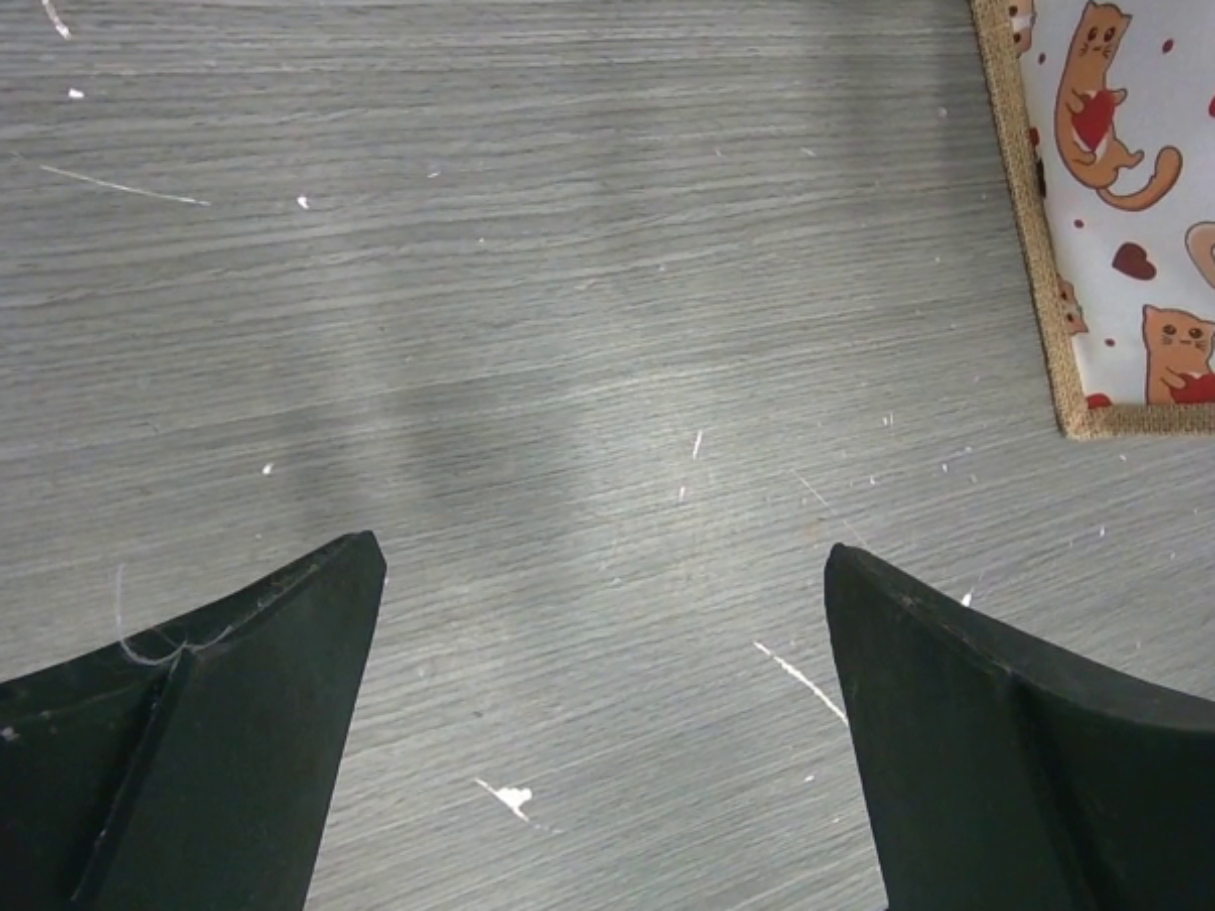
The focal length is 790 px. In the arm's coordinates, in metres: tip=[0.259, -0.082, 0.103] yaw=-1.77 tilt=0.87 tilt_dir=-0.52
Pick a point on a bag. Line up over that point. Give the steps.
Bag: at (1147, 202)
Spot straight below the gripper: (492, 500)
Offset right in the image ≈ 0.204 m
Offset up in the image ≈ 0.098 m
Image right, in the arm's axes = (cos(yaw), sin(yaw)) = (cos(-1.77), sin(-1.77)) = (-0.198, -0.980)
Image up, in the arm's axes = (-sin(yaw), cos(yaw)) = (0.980, -0.198)
Move = offset right * image right + offset up * image up = 0.204 * (-0.198, -0.980) + 0.098 * (0.980, -0.198) = (0.056, -0.219) m
Target = tip + move = (0.259, -0.082) + (0.056, -0.219) = (0.315, -0.301) m
Distance to move = sqrt(0.056^2 + (-0.219)^2) = 0.226 m
Already lined up (within 0.02 m)? 0.226 >= 0.02, so no
